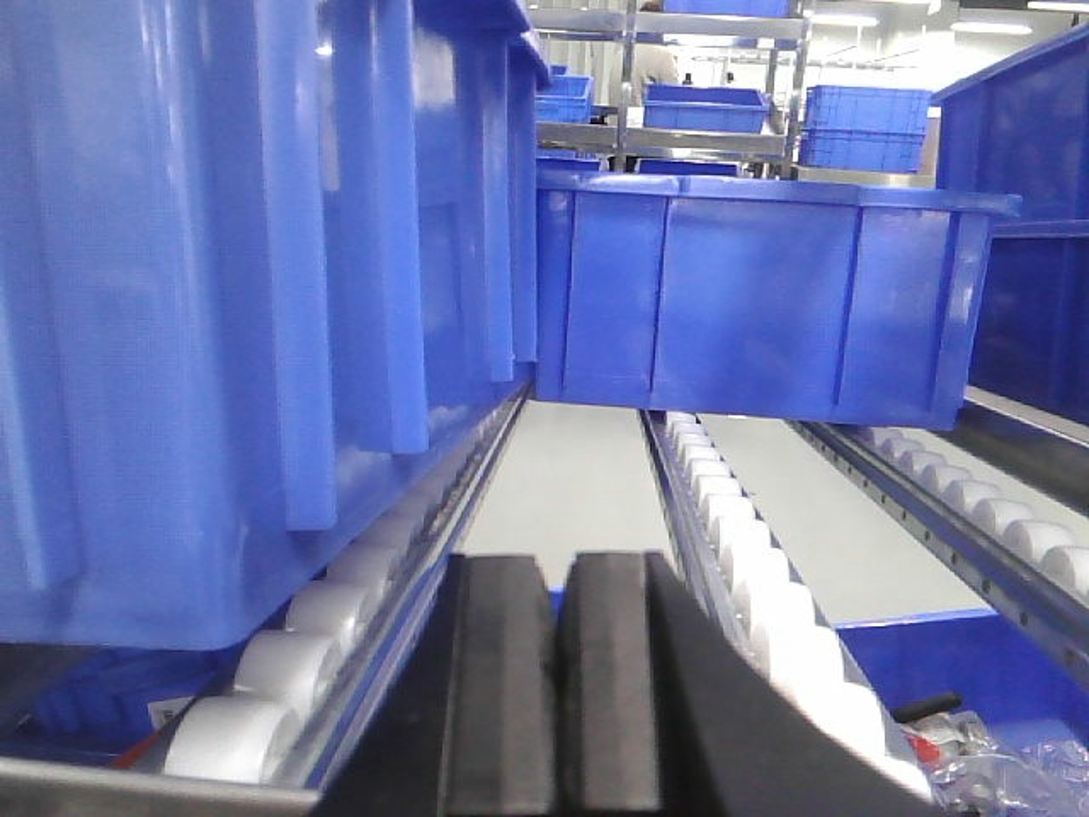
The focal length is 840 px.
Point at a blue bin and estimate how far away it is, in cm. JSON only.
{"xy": [701, 293], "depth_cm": 61.2}
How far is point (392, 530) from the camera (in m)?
0.371
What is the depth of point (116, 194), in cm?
17.5
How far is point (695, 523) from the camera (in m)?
0.450
